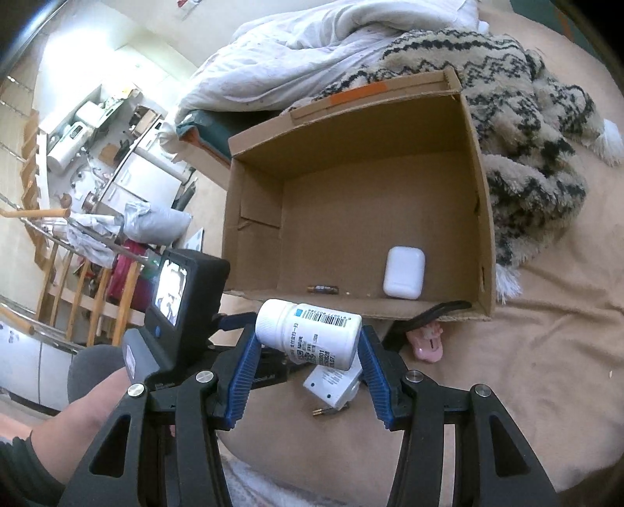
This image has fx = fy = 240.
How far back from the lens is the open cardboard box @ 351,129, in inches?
Looks like 8.5 in.
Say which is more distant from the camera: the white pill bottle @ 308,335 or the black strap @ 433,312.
Farther: the black strap
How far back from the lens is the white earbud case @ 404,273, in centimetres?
Somewhere near 23.6 cm.
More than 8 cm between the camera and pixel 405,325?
Yes
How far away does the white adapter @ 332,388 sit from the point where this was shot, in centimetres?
About 21.0 cm.
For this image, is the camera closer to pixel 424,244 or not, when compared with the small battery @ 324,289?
Yes
